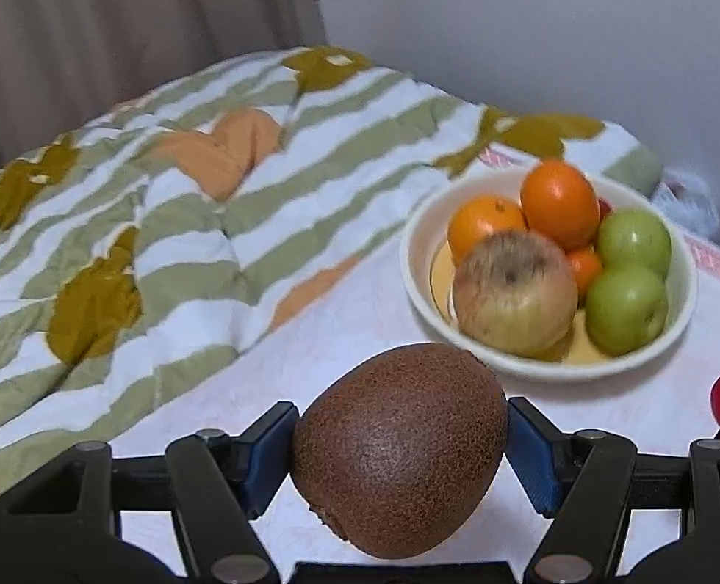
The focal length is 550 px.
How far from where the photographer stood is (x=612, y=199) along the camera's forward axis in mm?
390

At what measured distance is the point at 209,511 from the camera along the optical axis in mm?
78

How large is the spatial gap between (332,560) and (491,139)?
1.923 ft

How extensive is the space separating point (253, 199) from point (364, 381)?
70.8 cm

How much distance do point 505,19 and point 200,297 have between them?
2.516 ft

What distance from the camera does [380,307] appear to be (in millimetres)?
372

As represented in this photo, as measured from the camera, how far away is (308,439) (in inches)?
5.30

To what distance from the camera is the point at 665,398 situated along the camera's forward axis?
29.1 centimetres

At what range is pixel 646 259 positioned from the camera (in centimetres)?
31.5

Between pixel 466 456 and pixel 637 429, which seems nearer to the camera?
pixel 466 456

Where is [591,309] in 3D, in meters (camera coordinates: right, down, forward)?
(0.136, 0.010, 0.303)

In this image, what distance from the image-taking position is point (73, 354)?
611 mm

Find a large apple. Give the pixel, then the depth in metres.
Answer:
(515,294), 0.282 metres

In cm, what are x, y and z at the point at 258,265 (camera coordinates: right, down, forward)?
(-13.4, -3.5, 71.1)

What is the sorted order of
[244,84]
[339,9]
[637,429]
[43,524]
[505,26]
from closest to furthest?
[43,524]
[637,429]
[505,26]
[244,84]
[339,9]

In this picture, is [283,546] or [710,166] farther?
[710,166]

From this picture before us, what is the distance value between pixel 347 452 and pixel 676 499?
0.075 metres

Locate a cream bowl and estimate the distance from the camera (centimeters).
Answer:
(684,290), 31.1 centimeters

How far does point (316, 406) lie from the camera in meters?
0.141

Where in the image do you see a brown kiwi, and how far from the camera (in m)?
(401, 448), 0.125 m
